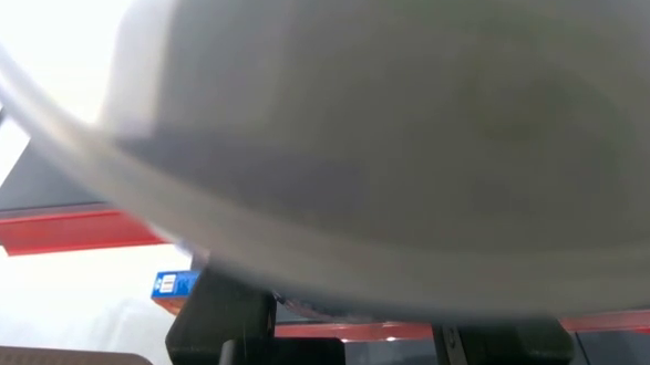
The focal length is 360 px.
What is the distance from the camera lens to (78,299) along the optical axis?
1204mm

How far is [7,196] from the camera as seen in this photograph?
1.114 ft

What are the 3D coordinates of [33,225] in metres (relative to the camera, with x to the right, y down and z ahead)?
(-0.259, 0.038, 0.323)

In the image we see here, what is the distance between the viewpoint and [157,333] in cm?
113.6

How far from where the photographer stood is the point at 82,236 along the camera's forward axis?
1.083ft

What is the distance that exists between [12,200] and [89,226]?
0.083 m

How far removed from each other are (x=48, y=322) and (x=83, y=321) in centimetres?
11.7

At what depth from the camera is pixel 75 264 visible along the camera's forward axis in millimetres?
1283

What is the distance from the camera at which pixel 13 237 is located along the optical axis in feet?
1.086

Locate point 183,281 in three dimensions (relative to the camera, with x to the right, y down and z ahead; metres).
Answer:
(-0.236, 0.166, 0.614)

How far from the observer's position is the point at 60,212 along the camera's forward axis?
1.046 ft

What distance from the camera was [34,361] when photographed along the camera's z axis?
300 mm

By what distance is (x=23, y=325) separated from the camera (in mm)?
1157

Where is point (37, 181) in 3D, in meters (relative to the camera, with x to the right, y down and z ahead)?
(-0.275, 0.000, 0.347)
